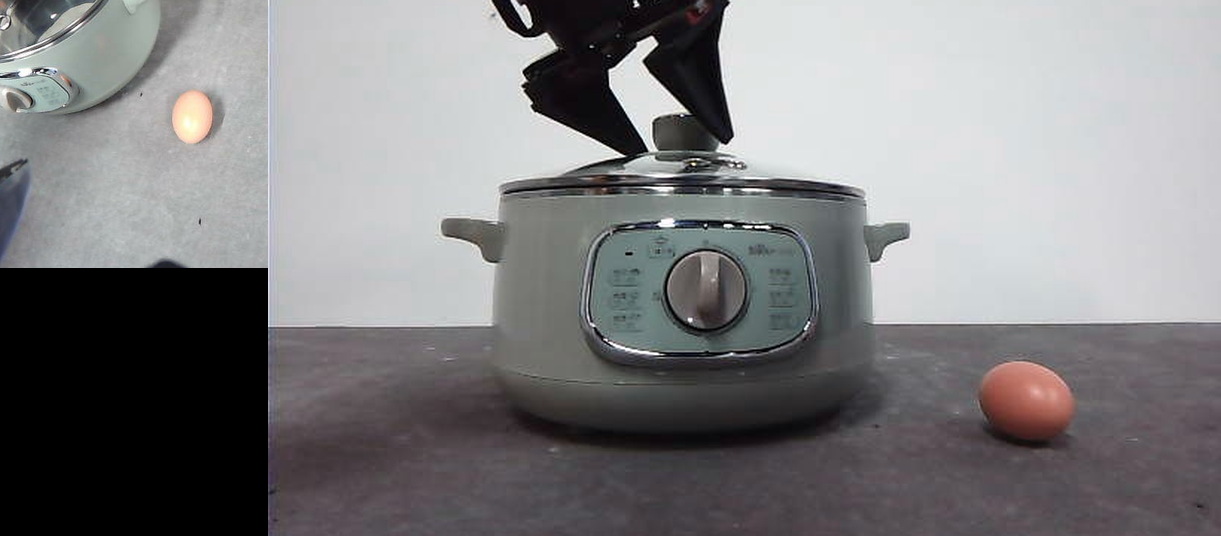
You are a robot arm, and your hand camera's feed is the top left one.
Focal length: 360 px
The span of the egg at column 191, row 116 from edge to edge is 1.7 inches.
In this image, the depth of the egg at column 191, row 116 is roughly 14.5 inches.
